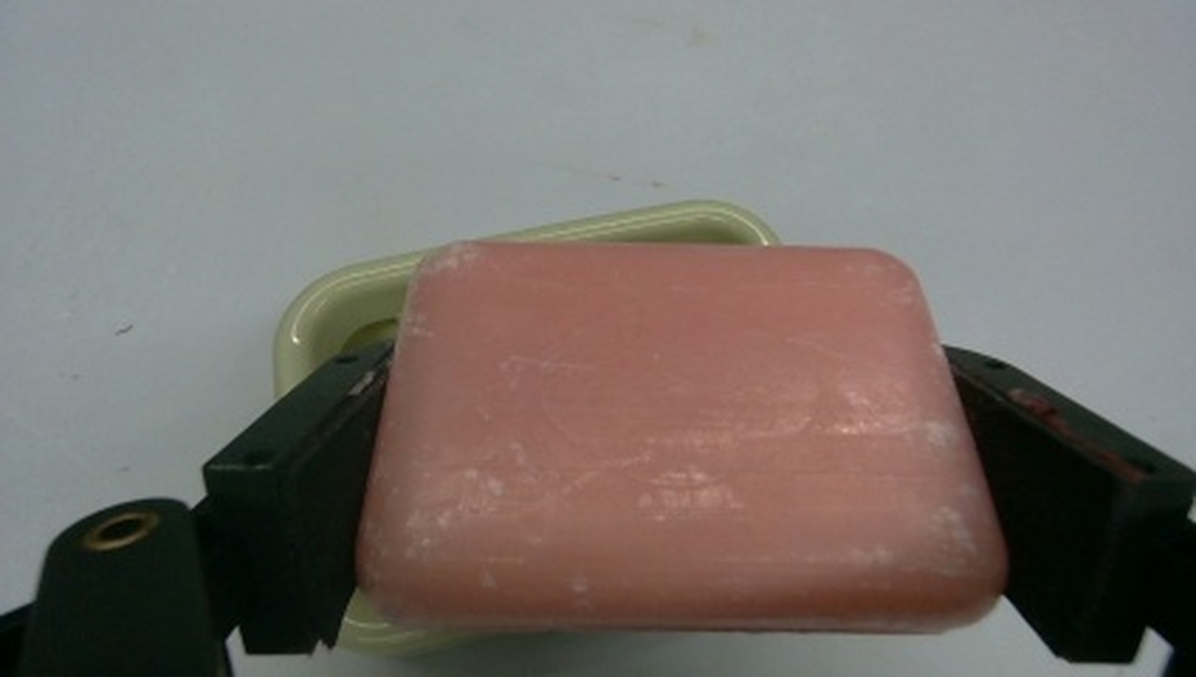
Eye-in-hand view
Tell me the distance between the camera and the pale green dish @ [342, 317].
14.3 centimetres

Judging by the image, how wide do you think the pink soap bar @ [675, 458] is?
4.8 centimetres

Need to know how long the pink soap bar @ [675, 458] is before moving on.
7.0 centimetres

